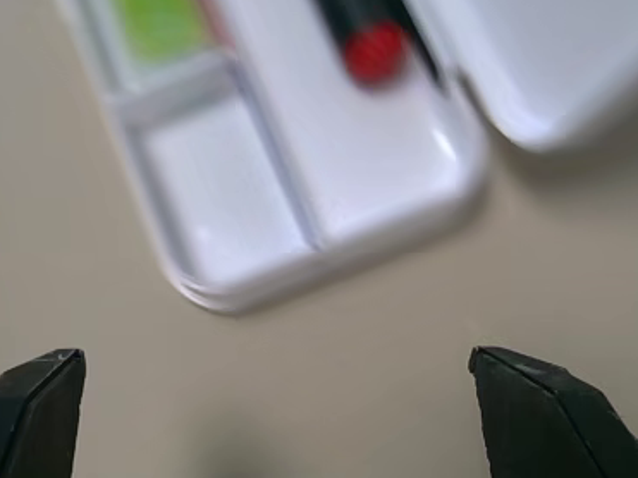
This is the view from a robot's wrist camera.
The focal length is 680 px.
need width of the red cap
In cm, please. Digits only.
1.6

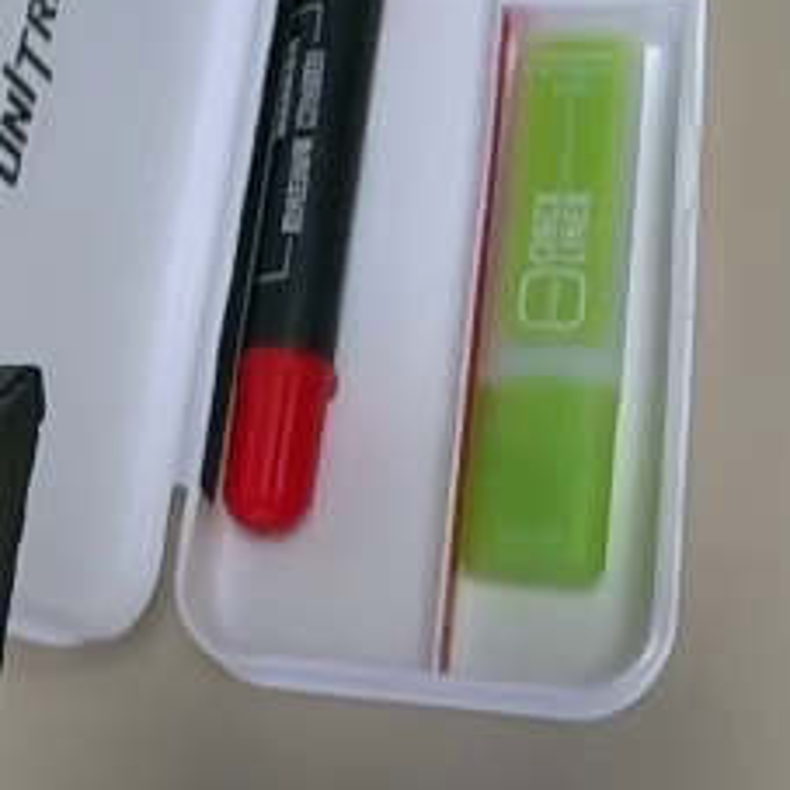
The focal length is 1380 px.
need width of the lime-green highlighter
In cm, please. Digits only.
2.5

